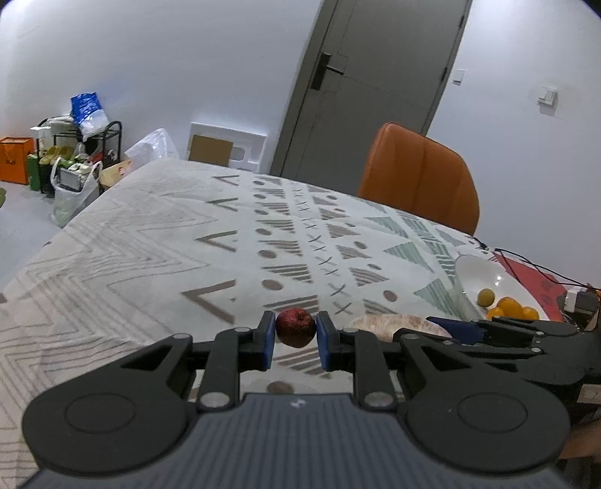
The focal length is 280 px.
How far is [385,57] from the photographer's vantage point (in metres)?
1.298

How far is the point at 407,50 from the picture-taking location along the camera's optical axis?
1.267 meters

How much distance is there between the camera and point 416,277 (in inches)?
12.92

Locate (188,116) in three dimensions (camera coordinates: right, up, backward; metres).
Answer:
(-0.638, 0.790, -1.417)

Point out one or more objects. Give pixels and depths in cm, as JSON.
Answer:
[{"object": "orange chair", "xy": [416, 177], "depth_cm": 77.1}, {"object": "rack", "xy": [119, 133], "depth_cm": 135.9}, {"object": "small dark red fruit", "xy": [295, 327], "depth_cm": 13.2}, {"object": "patterned tablecloth", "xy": [157, 244], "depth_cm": 24.3}]

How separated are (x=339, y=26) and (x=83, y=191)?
165.7 cm

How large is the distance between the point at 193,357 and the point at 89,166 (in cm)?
158.1

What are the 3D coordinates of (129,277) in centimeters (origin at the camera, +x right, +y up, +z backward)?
(-13.8, -2.1, -19.9)

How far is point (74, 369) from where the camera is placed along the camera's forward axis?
123mm

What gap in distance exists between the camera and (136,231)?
0.250m

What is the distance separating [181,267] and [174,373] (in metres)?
0.172

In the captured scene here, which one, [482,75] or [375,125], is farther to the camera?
[375,125]

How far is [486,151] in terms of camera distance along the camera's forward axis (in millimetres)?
1078

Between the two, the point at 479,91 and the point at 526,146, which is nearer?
the point at 526,146

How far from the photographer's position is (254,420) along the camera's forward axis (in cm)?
5.2

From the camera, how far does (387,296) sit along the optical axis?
0.277 metres

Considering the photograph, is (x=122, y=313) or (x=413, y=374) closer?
(x=413, y=374)

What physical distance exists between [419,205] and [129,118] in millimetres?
1659
